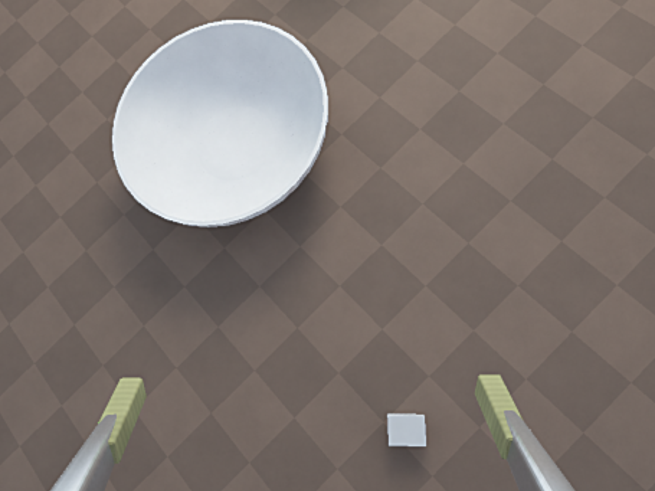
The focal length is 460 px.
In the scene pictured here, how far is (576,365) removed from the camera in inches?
12.16

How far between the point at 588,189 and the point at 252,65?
0.927ft

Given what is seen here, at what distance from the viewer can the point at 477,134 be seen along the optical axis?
1.178ft

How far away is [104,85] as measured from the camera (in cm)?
43.1

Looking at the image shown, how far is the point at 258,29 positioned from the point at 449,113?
0.551 feet

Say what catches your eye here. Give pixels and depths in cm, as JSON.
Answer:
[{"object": "block", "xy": [406, 429], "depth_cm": 30.3}, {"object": "bowl", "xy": [220, 123], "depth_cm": 39.5}]

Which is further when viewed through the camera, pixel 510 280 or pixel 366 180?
pixel 366 180

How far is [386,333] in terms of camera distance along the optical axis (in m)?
0.333

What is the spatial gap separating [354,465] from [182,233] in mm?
223

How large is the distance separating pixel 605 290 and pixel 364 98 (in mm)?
230

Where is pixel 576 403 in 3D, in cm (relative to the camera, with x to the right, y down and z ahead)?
(16.2, 10.3, 30.3)

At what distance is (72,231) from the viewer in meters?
0.396

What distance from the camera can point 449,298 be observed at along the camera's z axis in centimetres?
33.2

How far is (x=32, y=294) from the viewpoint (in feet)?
1.271

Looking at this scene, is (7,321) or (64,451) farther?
(7,321)

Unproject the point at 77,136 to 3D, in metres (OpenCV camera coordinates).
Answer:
(-0.236, -0.103, 0.421)

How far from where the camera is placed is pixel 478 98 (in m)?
0.366
